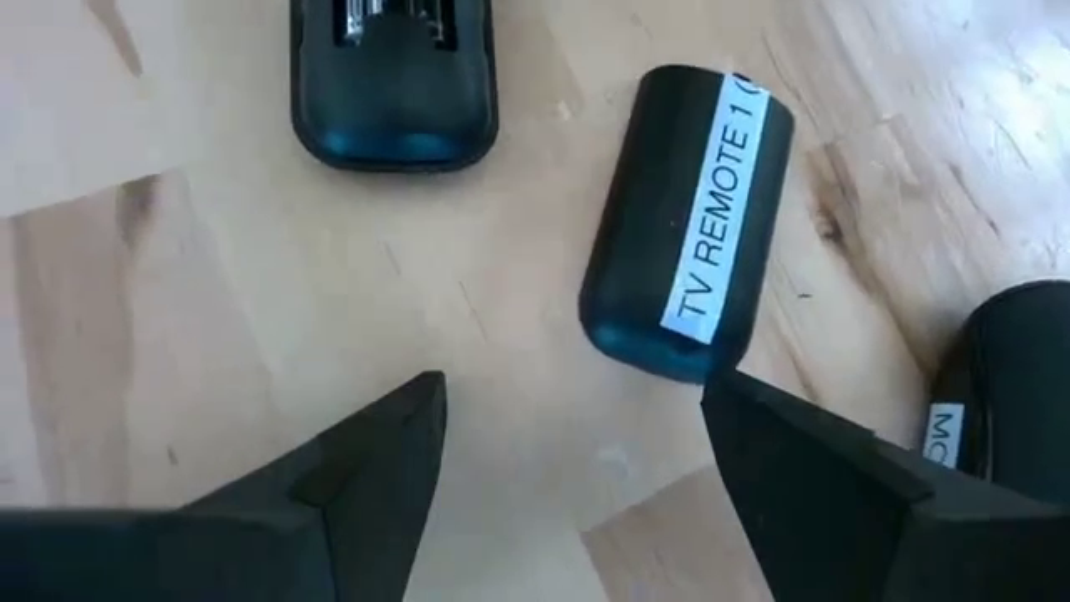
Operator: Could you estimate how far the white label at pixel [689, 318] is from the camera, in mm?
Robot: Somewhere near 114 millimetres.
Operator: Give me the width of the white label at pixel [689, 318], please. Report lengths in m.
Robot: Probably around 0.011 metres.
